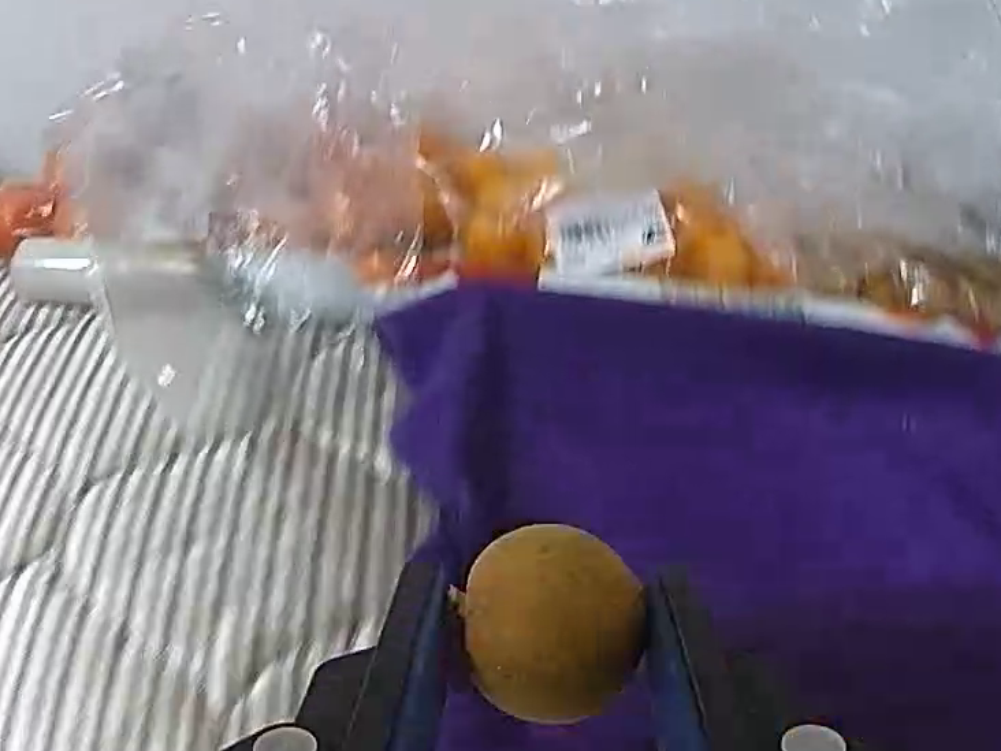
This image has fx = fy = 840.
Would turning the camera left reduce the error in centring the purple towel at [964, 557]?
no
If a hand at the photo's centre reaches for the purple towel at [964, 557], does it go right or left?
right
